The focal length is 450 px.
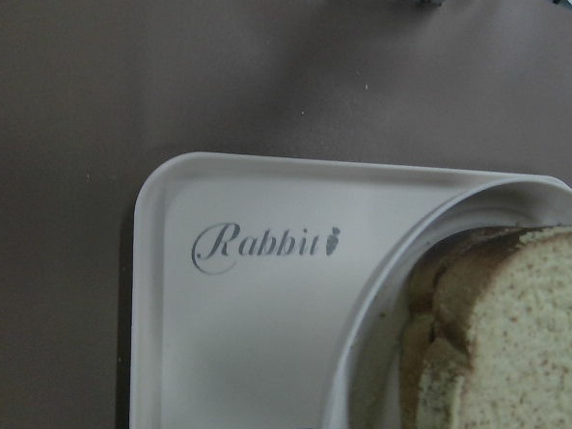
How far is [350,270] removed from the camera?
274mm

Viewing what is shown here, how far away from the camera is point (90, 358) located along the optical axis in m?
0.224

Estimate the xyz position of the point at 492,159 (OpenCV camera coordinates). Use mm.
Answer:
(149, -40, 325)

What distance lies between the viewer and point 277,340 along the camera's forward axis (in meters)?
0.255

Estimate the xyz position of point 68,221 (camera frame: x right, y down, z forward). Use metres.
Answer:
(-0.110, 0.003, 0.227)

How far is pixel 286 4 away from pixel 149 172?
0.448 feet

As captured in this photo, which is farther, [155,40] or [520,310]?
[155,40]

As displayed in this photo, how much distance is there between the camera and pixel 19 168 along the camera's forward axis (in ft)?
0.727

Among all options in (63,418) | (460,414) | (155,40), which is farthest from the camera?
(155,40)

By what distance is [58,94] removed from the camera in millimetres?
231

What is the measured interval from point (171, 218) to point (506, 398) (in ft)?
0.574

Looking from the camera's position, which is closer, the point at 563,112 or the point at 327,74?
the point at 327,74

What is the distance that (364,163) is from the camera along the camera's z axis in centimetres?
28.0

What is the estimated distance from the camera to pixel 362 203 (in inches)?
11.10

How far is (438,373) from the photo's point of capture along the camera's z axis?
14.0cm

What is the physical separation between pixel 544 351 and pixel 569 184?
0.259m

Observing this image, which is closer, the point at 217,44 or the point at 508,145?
the point at 217,44

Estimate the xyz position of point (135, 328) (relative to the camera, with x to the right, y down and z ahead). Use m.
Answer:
(-0.077, 0.058, 0.229)

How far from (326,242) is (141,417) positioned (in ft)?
0.450

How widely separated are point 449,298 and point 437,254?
27 mm

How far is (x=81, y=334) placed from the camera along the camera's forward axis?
224 mm

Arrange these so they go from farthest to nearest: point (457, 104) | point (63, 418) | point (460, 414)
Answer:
point (457, 104) > point (63, 418) > point (460, 414)

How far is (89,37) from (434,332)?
0.223 meters
